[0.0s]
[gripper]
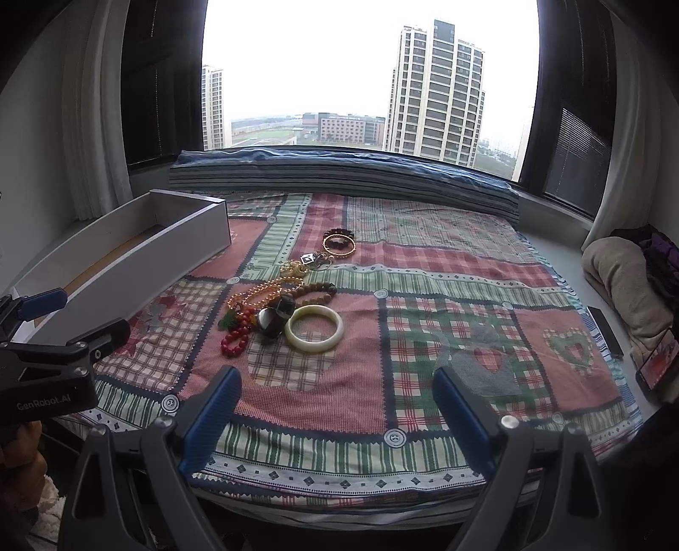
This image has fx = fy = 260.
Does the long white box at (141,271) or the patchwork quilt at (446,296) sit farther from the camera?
The farther one is the patchwork quilt.

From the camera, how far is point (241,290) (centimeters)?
Close to 40.3cm.

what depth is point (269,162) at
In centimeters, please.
I'd estimate 70.4cm.

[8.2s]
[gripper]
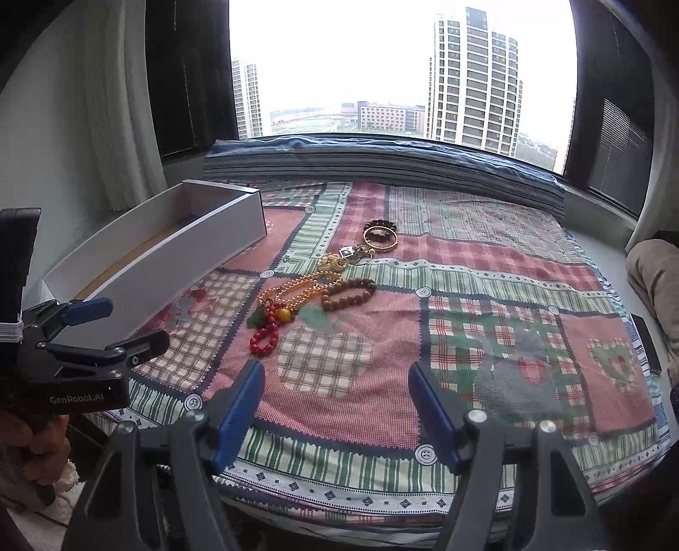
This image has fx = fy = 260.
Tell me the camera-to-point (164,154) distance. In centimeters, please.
Roughly 89.1cm from the viewpoint.

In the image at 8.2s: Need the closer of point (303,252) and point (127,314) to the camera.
Point (127,314).

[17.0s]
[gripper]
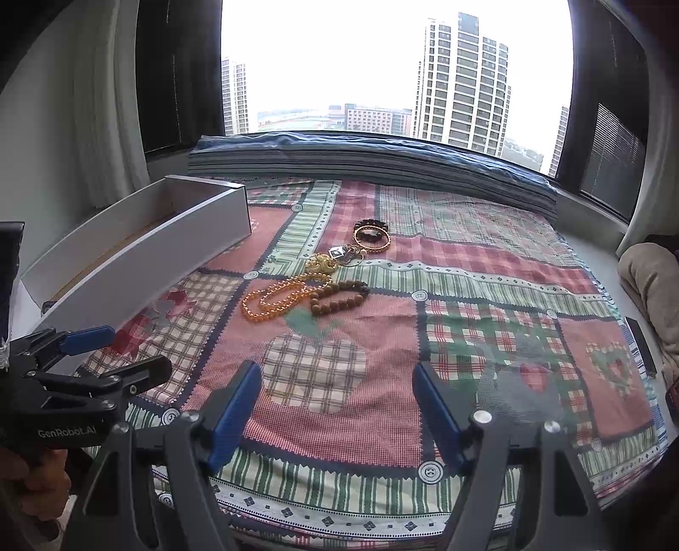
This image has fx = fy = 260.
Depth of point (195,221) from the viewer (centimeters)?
35.0cm or so.

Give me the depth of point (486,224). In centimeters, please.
Roughly 53.0cm from the viewpoint.

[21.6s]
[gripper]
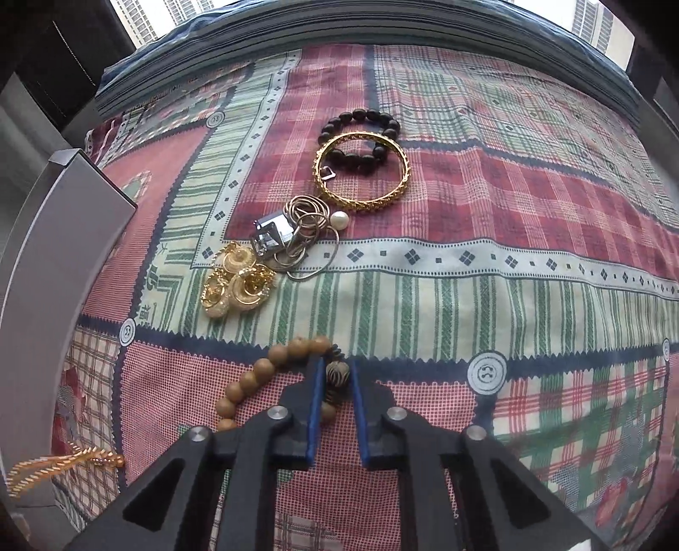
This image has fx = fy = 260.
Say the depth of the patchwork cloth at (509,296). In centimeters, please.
I'd say 12.5cm.

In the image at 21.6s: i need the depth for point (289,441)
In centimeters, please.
Maybe 6.9cm.

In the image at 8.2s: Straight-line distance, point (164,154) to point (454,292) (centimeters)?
approx 127.8cm

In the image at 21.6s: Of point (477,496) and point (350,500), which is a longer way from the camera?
Point (350,500) is the farther one.

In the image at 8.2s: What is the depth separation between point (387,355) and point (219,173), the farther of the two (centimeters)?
It's 46.7cm deeper.

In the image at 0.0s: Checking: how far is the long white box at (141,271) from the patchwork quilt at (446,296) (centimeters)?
Just about 50.4cm.

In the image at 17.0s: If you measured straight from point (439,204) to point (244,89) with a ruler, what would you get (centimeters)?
The distance is about 87.7cm.

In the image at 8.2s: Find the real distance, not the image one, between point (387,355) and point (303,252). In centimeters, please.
approx 24.8cm

